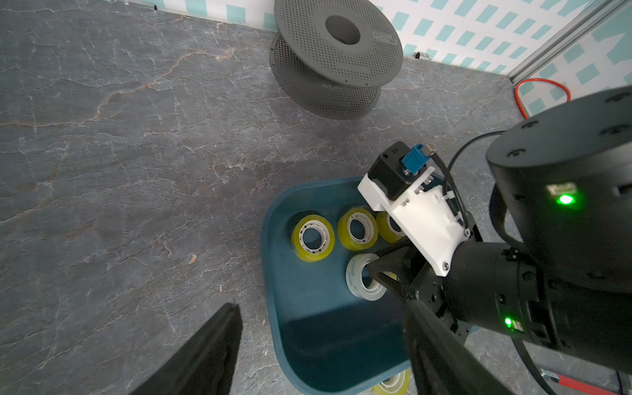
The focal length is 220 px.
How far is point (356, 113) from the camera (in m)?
0.360
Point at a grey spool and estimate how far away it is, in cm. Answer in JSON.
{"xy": [339, 102], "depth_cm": 35.5}
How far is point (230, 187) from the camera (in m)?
0.260
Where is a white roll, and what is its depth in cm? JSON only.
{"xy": [372, 294], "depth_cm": 24.7}
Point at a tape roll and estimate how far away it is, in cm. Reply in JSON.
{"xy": [358, 214], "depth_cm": 27.9}
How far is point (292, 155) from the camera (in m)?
0.300
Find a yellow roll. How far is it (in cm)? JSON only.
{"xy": [385, 226], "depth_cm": 28.6}
